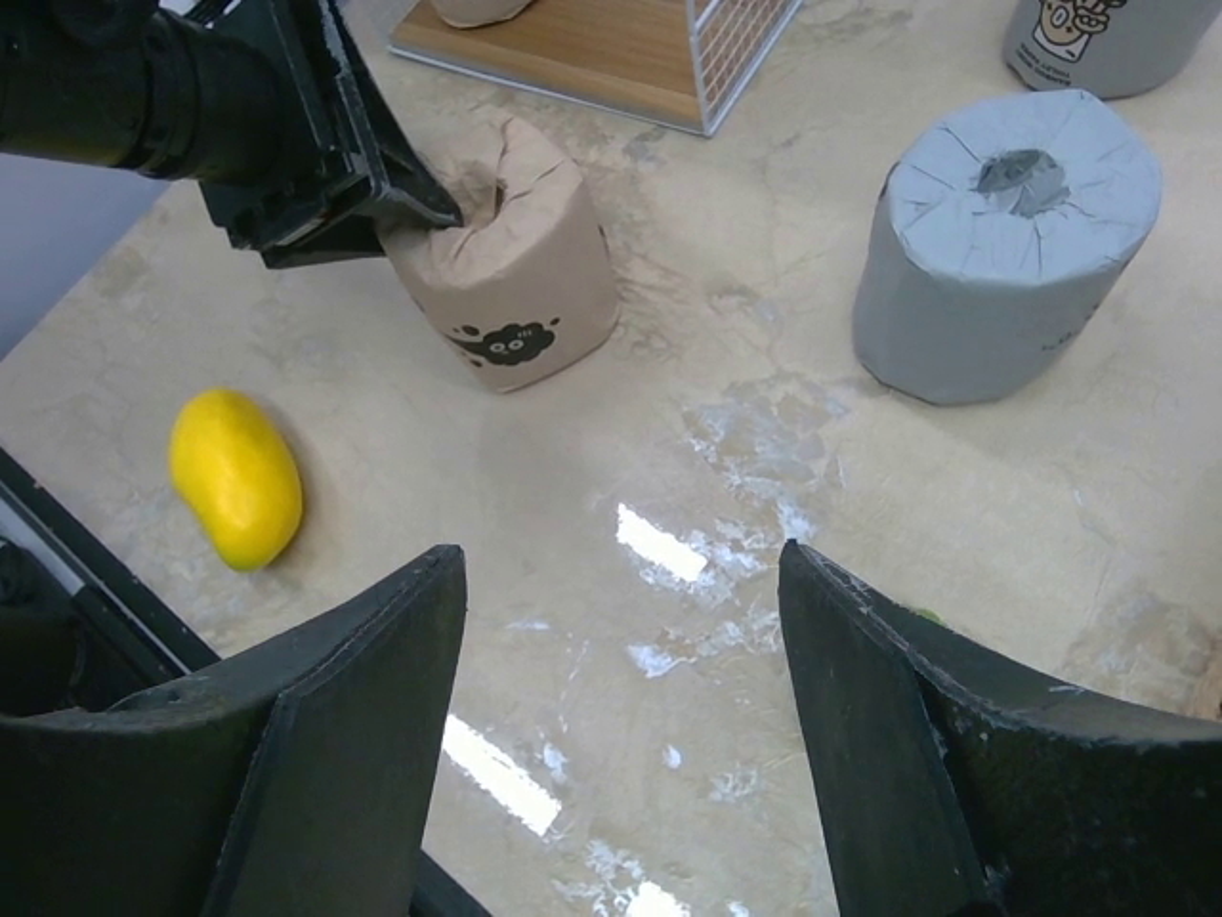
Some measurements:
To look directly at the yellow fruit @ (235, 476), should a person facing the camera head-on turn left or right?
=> right
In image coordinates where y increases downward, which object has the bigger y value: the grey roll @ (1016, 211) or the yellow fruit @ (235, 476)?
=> the yellow fruit
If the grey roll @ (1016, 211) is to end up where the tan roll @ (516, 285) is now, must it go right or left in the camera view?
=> left
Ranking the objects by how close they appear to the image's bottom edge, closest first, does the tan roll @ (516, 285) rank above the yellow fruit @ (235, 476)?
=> no
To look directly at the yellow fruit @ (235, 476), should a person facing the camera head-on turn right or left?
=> right
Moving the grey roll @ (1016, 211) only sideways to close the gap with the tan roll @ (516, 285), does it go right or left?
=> left
